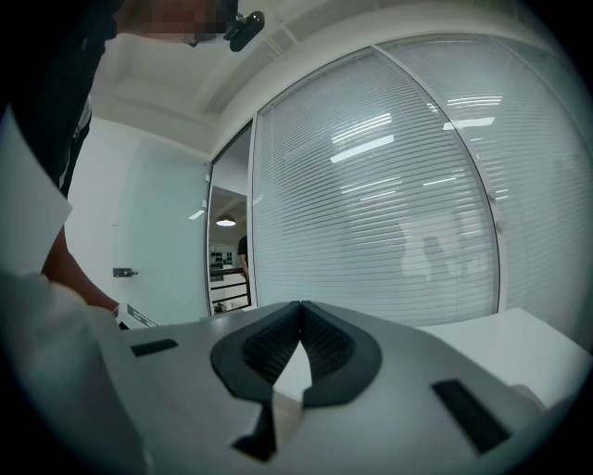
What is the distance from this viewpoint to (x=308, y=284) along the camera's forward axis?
589 millimetres

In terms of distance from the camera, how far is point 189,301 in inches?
44.05

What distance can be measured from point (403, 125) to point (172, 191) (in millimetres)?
1911

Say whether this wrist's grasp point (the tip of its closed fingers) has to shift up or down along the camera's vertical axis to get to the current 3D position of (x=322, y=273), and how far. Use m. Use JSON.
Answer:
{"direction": "down", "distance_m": 0.101}

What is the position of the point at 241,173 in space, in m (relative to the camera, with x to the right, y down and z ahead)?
(-0.905, -0.959, 1.984)

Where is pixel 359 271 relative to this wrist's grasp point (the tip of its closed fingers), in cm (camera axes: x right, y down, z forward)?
(22.4, 7.8, 37.2)

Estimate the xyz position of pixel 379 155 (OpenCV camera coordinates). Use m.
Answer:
(0.312, -0.313, 0.459)

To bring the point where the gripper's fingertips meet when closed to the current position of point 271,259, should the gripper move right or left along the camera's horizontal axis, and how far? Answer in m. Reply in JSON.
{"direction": "left", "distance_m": 0.142}

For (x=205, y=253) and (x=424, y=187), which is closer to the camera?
(x=424, y=187)

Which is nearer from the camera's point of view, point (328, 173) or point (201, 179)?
point (328, 173)

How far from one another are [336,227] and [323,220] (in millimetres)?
66

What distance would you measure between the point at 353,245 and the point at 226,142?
1659 mm

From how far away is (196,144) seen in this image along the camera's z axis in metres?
1.391

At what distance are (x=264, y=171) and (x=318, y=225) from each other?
52.8 cm

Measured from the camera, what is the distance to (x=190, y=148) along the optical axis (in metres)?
1.300

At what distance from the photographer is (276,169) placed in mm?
764

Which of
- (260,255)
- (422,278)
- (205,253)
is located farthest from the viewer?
(205,253)

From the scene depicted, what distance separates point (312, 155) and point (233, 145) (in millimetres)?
1193

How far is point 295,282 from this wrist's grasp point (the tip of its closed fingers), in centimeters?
54.4

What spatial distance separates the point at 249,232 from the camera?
0.821m

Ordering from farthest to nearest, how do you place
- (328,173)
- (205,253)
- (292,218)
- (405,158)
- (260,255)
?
(205,253)
(260,255)
(292,218)
(328,173)
(405,158)

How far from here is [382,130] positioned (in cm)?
44.9

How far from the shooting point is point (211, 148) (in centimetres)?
153.7

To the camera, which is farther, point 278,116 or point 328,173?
point 278,116

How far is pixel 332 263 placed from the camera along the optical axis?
0.539 metres

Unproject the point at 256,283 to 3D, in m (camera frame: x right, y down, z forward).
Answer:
(-0.249, 0.276, 0.763)

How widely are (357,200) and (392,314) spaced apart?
429mm
